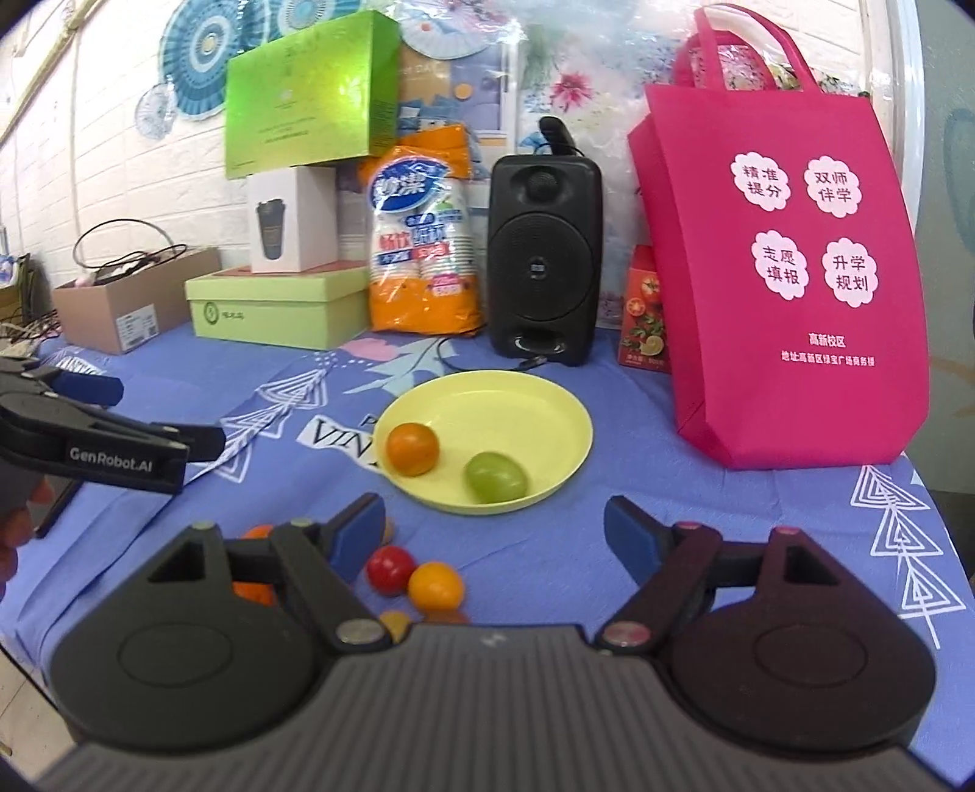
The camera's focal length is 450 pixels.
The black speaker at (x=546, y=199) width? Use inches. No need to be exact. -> Somewhere near 5 in.
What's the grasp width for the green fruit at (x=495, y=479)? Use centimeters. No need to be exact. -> Approximately 4 cm.
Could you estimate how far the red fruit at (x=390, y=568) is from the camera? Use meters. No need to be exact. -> About 0.25 m from the camera.
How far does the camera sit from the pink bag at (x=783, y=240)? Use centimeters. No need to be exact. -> Somewhere near 37 cm.
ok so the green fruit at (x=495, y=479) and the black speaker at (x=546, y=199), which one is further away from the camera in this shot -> I think the black speaker.
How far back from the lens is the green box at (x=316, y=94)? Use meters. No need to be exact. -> Estimated at 0.47 m.
